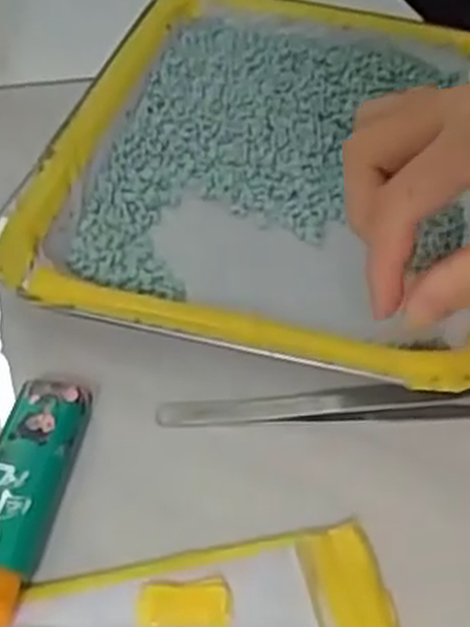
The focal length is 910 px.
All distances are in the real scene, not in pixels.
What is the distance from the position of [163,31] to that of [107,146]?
102mm

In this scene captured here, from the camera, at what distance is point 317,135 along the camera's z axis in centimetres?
40.6

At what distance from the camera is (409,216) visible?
28.5 cm

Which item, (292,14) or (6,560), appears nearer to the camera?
(6,560)

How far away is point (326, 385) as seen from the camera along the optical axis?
1.019 ft

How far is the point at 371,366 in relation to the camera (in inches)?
11.61

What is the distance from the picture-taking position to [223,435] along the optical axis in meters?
0.296

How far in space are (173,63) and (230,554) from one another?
264 mm

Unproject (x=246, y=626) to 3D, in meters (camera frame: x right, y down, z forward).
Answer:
(0.003, 0.081, 0.245)

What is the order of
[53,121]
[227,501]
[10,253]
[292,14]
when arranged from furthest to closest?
[292,14]
[53,121]
[10,253]
[227,501]

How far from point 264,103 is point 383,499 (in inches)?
8.37

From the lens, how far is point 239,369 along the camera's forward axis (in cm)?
31.1

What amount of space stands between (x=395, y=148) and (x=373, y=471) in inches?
4.16

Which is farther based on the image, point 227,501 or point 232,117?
point 232,117

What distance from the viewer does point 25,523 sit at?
0.256 meters

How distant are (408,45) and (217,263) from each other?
0.195 meters

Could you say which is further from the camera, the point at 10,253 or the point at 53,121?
the point at 53,121

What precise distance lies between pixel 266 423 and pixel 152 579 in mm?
66

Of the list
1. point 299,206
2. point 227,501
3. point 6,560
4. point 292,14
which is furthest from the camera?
point 292,14

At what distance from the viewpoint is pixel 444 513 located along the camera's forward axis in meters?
0.280

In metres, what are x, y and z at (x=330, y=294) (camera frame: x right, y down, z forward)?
(0.037, -0.008, 0.348)

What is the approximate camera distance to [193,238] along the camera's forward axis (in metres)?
0.359

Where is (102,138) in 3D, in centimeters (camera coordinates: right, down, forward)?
(-5.6, -7.5, 38.6)
